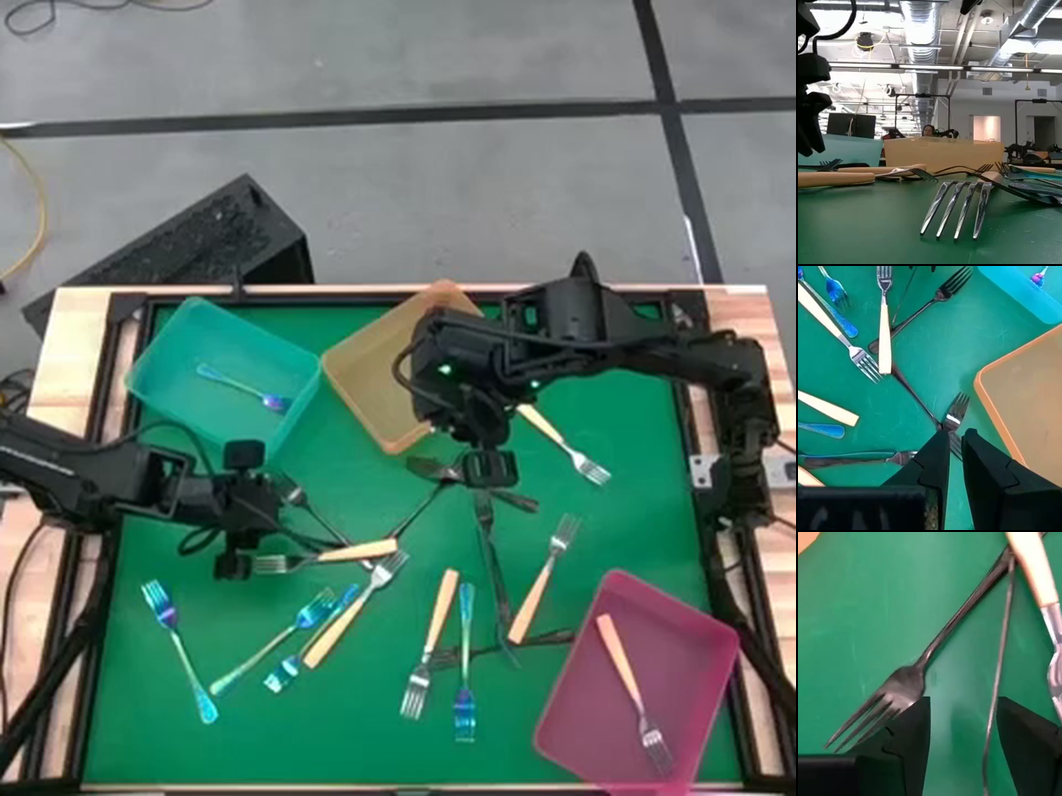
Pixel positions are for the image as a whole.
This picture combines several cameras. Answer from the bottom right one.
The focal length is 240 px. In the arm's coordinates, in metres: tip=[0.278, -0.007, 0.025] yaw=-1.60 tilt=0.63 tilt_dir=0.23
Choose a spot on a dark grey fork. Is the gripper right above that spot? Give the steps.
Dark grey fork: at (897, 691)
Where the gripper would land: (969, 712)
Gap right in the image ≈ -0.044 m
Gap up in the image ≈ 0.013 m
Image right, in the arm's axes = (cos(yaw), sin(yaw)) = (cos(-1.60), sin(-1.60)) = (-0.029, -1.000)
Image up, in the arm's axes = (-sin(yaw), cos(yaw)) = (1.000, -0.029)
Move = gap right * image right + gap up * image up = -0.044 * (-0.029, -1.000) + 0.013 * (1.000, -0.029) = (0.014, 0.044) m
Goal = tip + move = (0.278, -0.007) + (0.014, 0.044) = (0.292, 0.037) m
Distance to move = sqrt(0.014^2 + 0.044^2) = 0.046 m
Lined up (within 0.02 m)? 0.046 >= 0.02, so no
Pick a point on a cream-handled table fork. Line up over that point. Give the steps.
Cream-handled table fork: at (1057, 642)
Where the gripper would land: (969, 712)
Gap right in the image ≈ 0.051 m
Gap up in the image ≈ 0.039 m
Image right, in the arm's axes = (cos(yaw), sin(yaw)) = (cos(-1.60), sin(-1.60)) = (-0.029, -1.000)
Image up, in the arm's axes = (-sin(yaw), cos(yaw)) = (1.000, -0.029)
Move = gap right * image right + gap up * image up = 0.051 * (-0.029, -1.000) + 0.039 * (1.000, -0.029) = (0.038, -0.052) m
Goal = tip + move = (0.278, -0.007) + (0.038, -0.052) = (0.316, -0.059) m
Distance to move = sqrt(0.038^2 + (-0.052)^2) = 0.064 m
Lined up before moving (within 0.02 m)? 0.064 >= 0.02, so no
